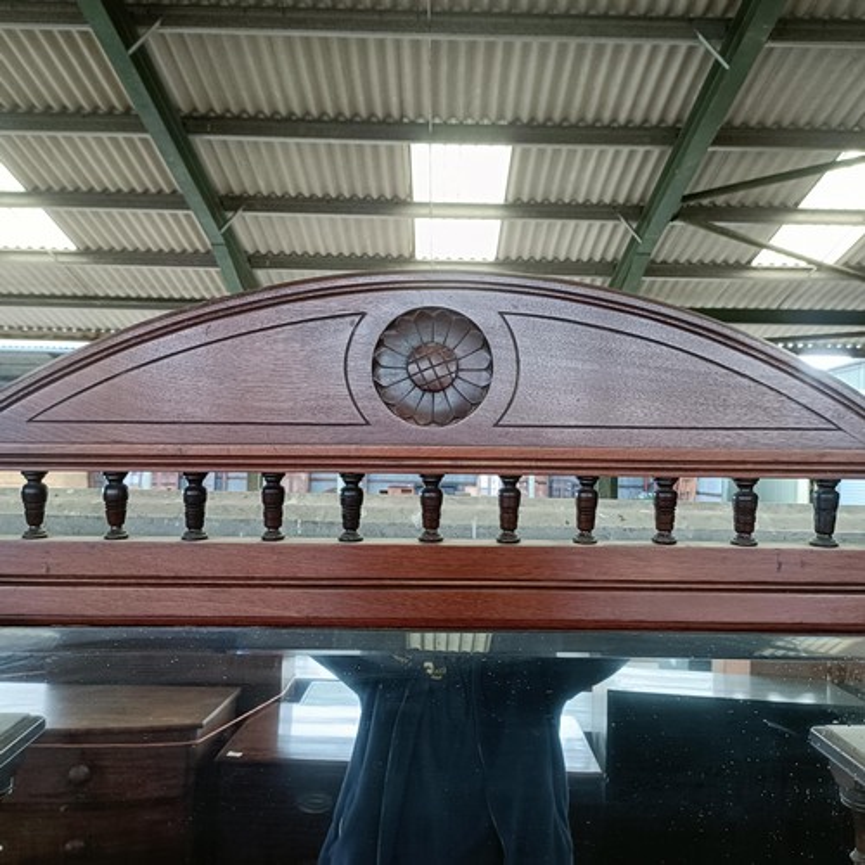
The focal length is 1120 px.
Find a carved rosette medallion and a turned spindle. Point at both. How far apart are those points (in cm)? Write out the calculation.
Carved rosette medallion: pixel (433, 367), depth ≈ 119.5 cm
Turned spindle: pixel (352, 507), depth ≈ 123.1 cm
Gap in the image plane ≈ 17.6 cm
Depth gap = 123.1 − 119.5 = 3.6 cm
Total distance = √(gap in the image plane² + depth gap²) = √(17.6² + 3.6²) = 18.0 cm
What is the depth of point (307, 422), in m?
1.184
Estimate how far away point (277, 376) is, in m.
1.186
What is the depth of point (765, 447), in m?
1.174
